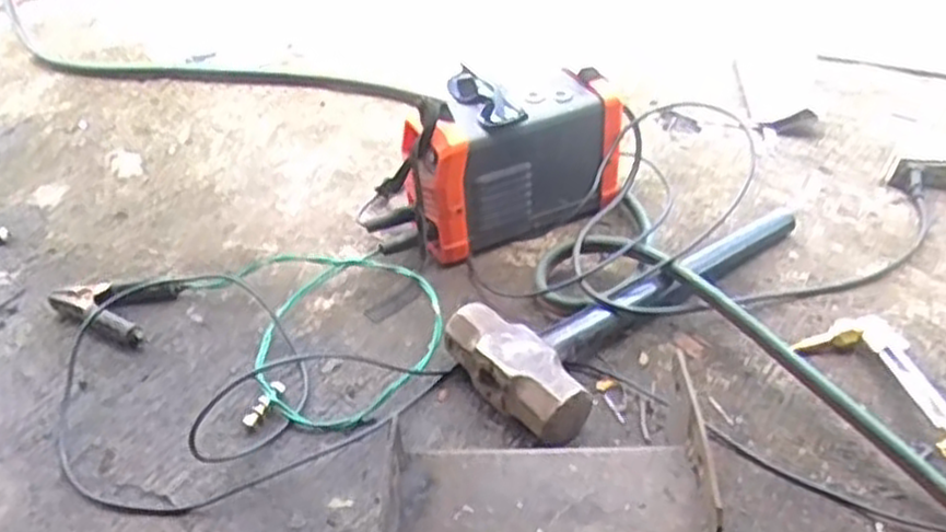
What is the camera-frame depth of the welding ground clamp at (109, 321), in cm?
96.6
